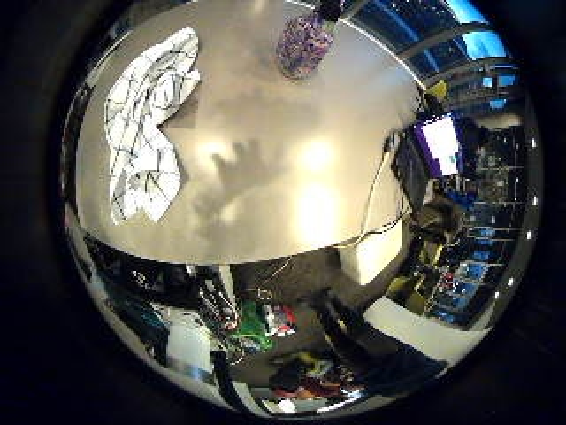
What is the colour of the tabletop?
Pale greyish beige

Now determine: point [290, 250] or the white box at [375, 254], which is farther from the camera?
the white box at [375, 254]

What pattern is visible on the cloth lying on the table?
Dark crossing lines

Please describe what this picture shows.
A fisheye view shows a pale table with a crumpled patterned cloth and a purplish object on it, with a lit screen, cables, assorted clutter and large windows around it.

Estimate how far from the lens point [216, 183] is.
21.6 centimetres

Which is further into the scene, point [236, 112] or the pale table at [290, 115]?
the pale table at [290, 115]

